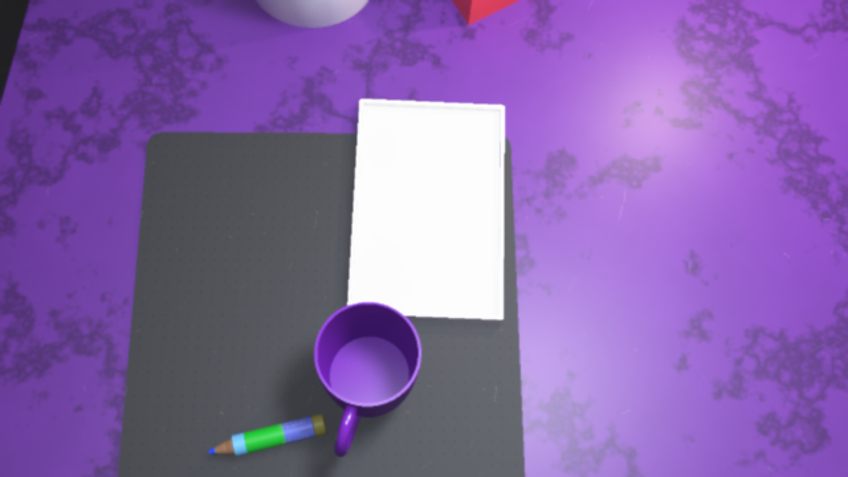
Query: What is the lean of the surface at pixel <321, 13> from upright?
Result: 12°
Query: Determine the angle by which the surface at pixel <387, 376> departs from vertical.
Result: 90°
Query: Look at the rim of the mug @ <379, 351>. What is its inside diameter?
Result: 8cm
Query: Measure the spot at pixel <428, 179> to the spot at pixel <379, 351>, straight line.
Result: 17cm
